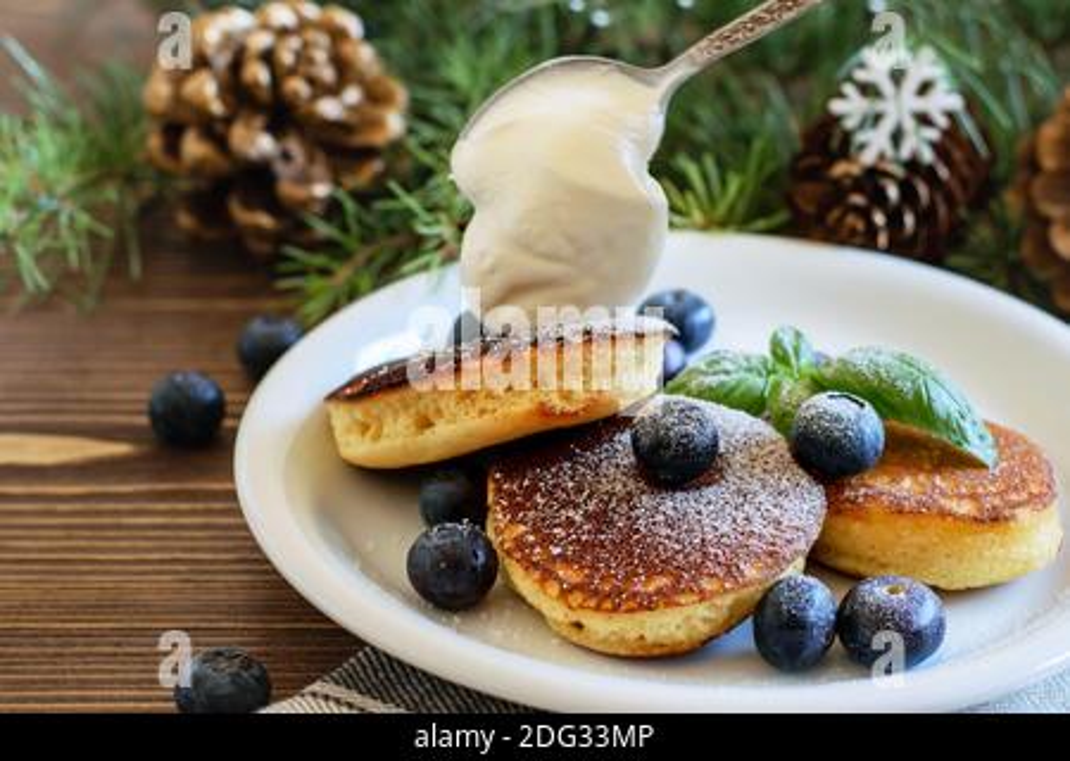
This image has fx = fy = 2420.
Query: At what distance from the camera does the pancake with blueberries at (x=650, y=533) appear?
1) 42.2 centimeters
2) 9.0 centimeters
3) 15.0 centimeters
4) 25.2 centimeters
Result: 1
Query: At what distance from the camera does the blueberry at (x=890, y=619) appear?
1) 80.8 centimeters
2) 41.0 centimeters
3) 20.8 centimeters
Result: 2
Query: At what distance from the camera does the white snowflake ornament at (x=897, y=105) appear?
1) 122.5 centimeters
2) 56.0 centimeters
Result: 2
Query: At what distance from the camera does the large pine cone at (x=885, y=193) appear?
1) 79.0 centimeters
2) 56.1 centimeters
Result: 2
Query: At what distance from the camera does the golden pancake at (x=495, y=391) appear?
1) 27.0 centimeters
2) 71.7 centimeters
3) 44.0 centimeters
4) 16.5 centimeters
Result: 3
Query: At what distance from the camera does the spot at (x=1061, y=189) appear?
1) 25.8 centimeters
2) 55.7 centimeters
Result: 2
